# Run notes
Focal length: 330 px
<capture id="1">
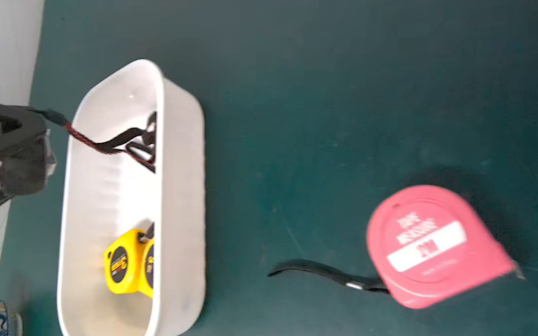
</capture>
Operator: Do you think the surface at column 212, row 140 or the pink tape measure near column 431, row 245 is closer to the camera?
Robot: the pink tape measure near column 431, row 245
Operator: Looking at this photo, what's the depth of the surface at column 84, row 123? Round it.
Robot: 14 inches
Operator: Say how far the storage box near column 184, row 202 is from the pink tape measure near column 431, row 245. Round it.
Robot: 7 inches
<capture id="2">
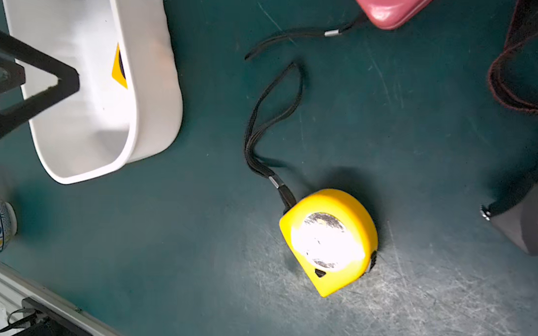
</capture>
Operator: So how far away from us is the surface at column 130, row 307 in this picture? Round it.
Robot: 14 inches
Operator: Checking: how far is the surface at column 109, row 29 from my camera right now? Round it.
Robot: 13 inches
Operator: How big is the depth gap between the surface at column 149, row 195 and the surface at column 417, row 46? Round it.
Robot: 5 inches
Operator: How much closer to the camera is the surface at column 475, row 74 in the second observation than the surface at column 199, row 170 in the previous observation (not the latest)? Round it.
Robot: 5 inches
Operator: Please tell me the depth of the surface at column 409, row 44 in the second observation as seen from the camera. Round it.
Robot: 8 inches
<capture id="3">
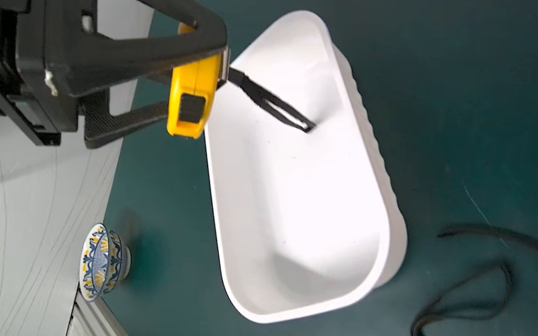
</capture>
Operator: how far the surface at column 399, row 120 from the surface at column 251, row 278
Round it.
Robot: 7 inches
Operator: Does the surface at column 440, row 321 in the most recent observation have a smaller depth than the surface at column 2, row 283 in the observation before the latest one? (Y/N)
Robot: Y
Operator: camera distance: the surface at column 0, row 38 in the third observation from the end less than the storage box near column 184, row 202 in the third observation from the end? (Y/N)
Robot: N
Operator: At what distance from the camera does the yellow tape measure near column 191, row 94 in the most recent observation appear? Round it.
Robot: 7 inches
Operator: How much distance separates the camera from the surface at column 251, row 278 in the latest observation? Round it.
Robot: 13 inches
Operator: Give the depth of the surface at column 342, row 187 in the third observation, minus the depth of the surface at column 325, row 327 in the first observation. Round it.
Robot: 3 inches
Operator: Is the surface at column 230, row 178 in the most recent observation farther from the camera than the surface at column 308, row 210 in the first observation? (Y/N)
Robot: Y
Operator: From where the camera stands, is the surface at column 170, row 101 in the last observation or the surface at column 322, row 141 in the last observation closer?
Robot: the surface at column 170, row 101 in the last observation
